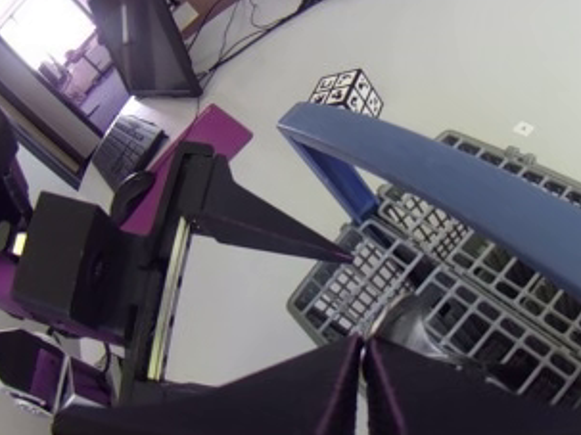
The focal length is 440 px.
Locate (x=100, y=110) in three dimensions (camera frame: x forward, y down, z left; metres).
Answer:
(4.464, -1.185, 2.156)

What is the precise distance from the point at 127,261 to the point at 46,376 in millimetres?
307

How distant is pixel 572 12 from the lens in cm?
41.4

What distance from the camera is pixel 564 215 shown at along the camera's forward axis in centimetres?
8.6

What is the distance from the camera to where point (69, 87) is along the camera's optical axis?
165.64 inches

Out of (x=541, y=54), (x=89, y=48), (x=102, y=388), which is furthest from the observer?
(x=89, y=48)

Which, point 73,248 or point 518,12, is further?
point 518,12

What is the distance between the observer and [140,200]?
0.784 m

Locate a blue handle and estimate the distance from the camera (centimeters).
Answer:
(578, 238), 8.1 centimeters

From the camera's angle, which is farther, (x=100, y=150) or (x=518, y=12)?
(x=100, y=150)

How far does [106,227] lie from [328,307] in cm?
12.9

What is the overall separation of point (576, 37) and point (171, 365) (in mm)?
605

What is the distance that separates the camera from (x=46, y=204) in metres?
0.145

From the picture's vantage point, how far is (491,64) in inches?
17.52

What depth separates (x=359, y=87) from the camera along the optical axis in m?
0.480

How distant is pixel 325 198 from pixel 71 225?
0.357 m

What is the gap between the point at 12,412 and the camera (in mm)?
1016

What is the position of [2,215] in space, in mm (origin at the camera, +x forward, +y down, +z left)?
(167, -2, 132)
